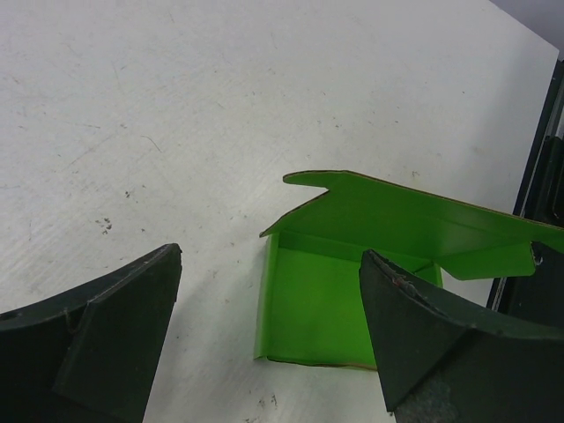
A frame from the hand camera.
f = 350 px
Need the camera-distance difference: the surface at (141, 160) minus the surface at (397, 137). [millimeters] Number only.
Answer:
-90
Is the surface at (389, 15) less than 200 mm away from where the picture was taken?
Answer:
nope
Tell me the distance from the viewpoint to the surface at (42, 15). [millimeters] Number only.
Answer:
279
